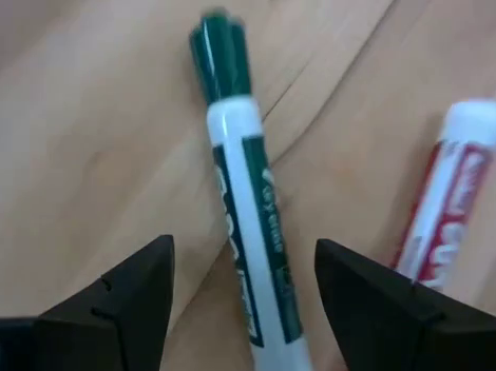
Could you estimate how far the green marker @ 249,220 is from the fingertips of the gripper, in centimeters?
1.3 cm
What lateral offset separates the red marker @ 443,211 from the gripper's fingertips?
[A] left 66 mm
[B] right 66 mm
[B] right 66 mm
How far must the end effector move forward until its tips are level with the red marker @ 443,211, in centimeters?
0.9 cm
